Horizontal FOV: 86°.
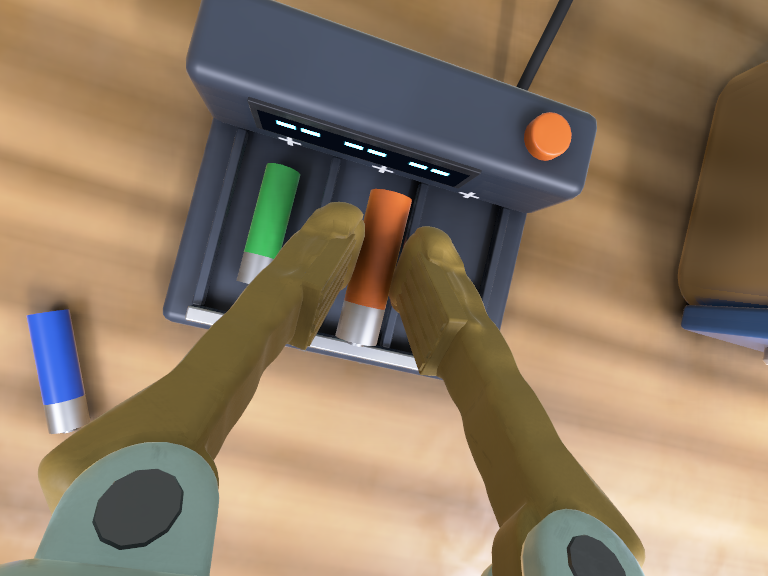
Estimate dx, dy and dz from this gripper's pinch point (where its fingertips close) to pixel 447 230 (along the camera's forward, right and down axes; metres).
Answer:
(0.055, 0.031, -0.015)

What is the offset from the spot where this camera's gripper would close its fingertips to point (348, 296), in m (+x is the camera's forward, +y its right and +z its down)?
(-0.003, -0.009, 0.014)

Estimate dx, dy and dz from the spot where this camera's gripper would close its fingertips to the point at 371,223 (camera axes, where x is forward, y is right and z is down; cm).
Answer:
(-0.5, -0.2, -0.9)

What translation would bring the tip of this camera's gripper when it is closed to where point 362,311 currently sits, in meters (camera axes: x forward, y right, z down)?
(-0.006, -0.005, 0.019)

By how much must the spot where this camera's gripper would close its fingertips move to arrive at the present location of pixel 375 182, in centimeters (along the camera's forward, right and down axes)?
(4.9, -0.2, -3.6)

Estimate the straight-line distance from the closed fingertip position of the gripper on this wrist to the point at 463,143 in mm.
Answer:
52

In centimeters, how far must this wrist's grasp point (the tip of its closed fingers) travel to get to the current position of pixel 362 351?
5.4

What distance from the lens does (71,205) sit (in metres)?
0.18

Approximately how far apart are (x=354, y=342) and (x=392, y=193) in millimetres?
48

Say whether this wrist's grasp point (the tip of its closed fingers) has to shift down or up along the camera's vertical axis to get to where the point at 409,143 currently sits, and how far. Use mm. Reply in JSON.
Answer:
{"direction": "up", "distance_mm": 40}

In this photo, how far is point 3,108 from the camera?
0.17 m

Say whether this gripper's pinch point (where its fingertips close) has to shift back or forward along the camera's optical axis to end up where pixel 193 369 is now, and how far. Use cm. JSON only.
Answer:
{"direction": "back", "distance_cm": 6.5}

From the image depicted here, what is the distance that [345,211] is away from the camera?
11.8 centimetres

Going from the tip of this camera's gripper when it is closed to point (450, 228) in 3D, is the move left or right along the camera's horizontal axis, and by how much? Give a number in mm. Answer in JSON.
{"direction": "right", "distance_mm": 33}

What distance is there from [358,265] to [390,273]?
0.01 metres

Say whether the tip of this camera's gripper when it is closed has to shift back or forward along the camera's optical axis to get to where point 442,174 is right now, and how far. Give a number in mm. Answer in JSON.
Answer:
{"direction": "forward", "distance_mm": 26}

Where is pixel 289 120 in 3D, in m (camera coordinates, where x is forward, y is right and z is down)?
(0.145, -0.033, -0.059)

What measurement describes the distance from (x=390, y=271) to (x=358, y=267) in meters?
0.01

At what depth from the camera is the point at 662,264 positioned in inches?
9.10

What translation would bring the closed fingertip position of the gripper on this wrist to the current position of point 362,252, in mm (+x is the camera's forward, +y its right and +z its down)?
(-4, -5, 0)
